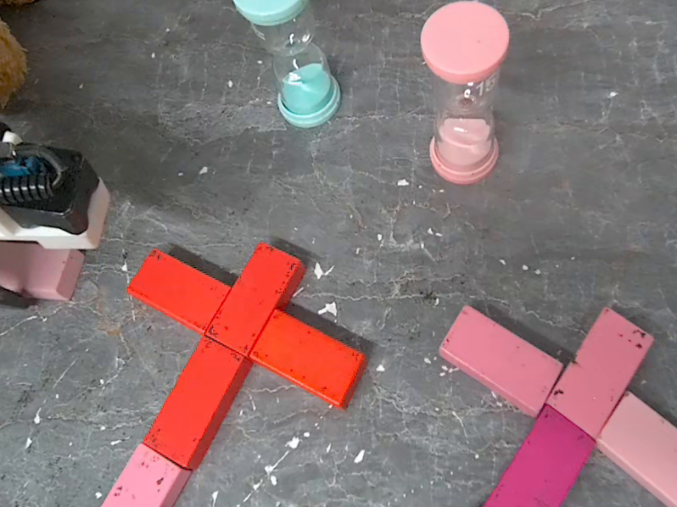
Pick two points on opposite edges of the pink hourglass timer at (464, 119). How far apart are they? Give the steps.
True size ≈ 10.6 cm
Edges: (464, 2), (464, 183)
Apparent size = 183 - 2 = 181 px
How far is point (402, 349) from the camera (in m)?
0.32
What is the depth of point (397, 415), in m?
0.31
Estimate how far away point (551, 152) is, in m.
0.37
